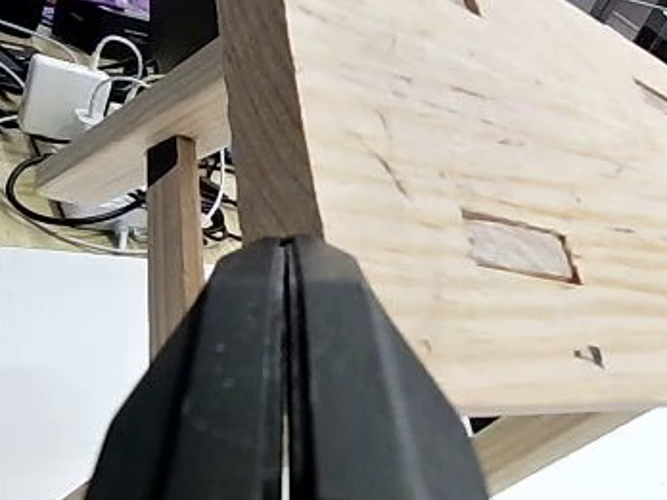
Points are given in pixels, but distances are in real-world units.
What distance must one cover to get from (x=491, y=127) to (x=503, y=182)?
0.058 ft

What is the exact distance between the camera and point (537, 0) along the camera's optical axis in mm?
213

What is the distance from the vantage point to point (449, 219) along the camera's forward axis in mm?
128

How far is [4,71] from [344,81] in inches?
28.25

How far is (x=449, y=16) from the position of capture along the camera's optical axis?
0.17 metres

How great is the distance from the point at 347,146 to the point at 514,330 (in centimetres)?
5.3

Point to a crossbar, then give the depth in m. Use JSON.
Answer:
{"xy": [131, 129], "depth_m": 0.197}

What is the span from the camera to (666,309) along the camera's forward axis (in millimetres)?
172

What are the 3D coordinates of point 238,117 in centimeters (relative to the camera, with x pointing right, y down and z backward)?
(-2.2, -3.0, -13.1)

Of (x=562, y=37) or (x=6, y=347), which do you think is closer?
(x=562, y=37)

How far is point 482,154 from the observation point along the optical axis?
0.15 m

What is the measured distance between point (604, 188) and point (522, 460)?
107 millimetres

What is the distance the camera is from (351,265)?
8.4 centimetres

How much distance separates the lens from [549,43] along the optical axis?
0.668 feet

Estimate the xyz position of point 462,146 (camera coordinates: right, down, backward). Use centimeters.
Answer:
(3.1, -2.5, -14.3)

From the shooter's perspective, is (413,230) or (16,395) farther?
(16,395)

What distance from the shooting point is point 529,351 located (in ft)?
0.42

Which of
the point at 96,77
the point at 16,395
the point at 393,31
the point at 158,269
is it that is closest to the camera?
the point at 393,31
